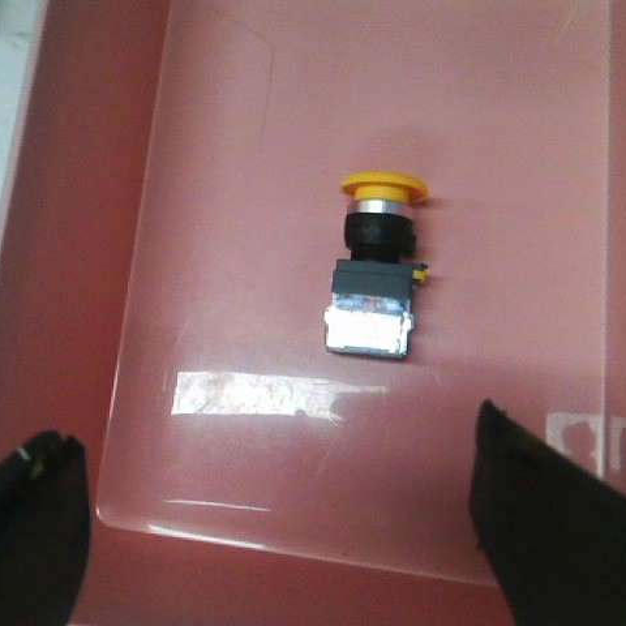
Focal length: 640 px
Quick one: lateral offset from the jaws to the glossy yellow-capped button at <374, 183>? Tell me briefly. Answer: It comes to 4.4 centimeters to the right.
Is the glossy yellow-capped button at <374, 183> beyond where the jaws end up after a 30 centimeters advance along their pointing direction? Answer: No
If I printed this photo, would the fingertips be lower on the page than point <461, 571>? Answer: No.
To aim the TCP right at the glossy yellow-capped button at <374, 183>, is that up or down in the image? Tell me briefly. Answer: Direction: up.
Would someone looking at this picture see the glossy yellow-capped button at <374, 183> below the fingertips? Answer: No.
